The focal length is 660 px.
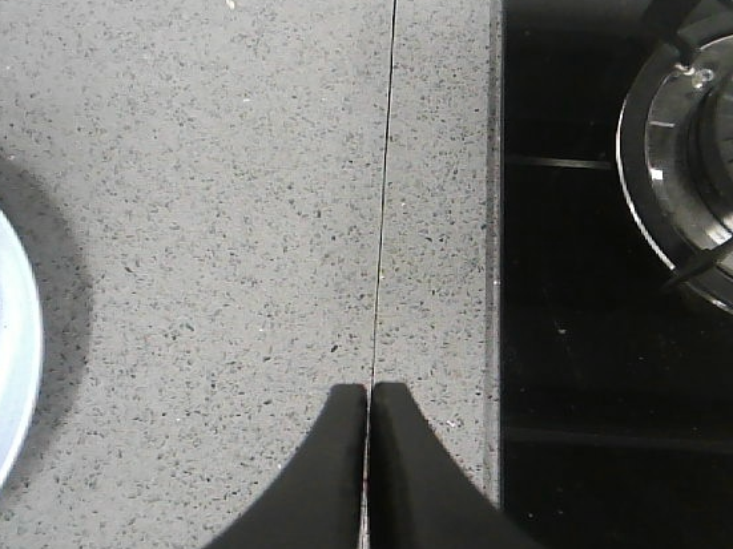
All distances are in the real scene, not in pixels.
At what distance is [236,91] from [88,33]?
0.286 feet

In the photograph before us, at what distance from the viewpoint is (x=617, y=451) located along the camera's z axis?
0.300 m

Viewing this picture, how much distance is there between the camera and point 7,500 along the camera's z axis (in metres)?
0.287

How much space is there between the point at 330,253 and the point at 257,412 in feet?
0.276

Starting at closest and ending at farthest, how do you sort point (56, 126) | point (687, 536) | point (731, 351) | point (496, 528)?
point (496, 528) → point (687, 536) → point (731, 351) → point (56, 126)

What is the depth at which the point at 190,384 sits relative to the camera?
30.5cm

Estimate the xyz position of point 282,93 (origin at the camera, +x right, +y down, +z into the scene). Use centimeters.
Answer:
(-4.5, -9.7, 35.3)

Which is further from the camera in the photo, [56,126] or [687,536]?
[56,126]

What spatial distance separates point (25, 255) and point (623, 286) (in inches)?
10.92

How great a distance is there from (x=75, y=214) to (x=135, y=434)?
0.370 feet

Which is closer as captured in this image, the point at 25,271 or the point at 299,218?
the point at 25,271

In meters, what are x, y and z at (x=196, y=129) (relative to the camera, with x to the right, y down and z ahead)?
(-0.088, -0.076, 0.345)

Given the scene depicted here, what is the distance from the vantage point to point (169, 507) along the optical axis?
0.947 ft

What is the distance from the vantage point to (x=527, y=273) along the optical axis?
32.6cm

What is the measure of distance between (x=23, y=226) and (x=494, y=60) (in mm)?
259

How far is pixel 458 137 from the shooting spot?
34.9 cm

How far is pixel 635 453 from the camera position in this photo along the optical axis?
300mm

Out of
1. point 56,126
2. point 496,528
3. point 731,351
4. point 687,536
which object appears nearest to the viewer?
point 496,528

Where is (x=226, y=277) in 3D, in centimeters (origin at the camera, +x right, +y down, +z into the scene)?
(-6.8, 0.1, 32.1)

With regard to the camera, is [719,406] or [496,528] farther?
[719,406]

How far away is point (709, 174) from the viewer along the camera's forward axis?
31.4 centimetres

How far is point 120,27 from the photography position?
1.184ft

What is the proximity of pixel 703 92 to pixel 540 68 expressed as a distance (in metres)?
0.082
